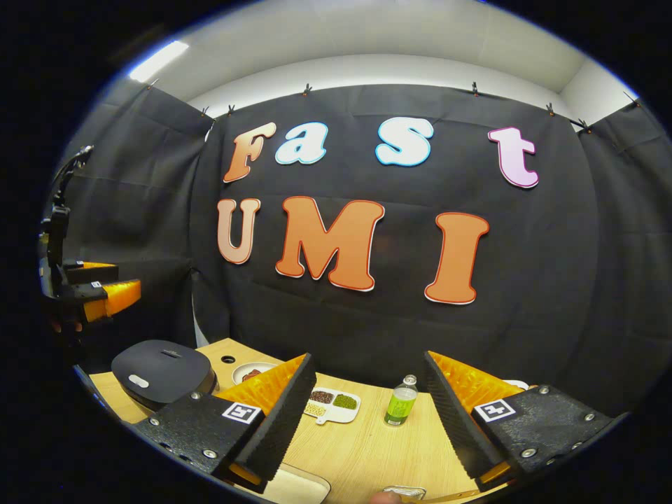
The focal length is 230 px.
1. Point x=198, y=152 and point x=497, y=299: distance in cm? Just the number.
152.4
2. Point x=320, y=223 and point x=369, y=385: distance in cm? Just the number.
63.6
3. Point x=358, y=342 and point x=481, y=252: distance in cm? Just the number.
50.8
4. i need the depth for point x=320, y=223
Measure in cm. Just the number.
72.9
